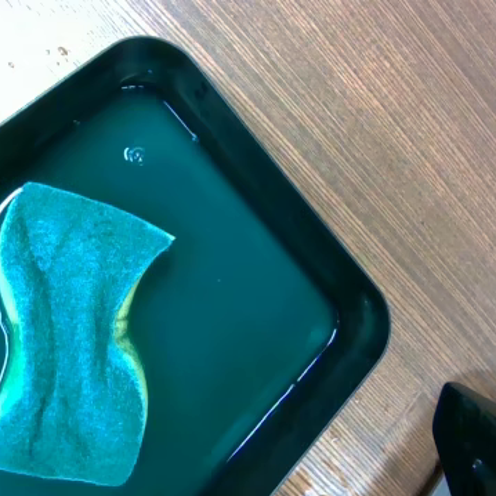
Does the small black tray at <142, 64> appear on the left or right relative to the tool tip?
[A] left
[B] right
A
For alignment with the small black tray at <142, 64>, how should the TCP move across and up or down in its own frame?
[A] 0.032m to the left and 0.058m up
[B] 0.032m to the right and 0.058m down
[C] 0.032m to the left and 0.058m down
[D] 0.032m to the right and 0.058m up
A
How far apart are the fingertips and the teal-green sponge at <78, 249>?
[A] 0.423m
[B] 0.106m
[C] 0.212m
B
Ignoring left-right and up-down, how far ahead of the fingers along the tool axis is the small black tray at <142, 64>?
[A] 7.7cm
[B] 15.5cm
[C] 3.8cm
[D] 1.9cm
B
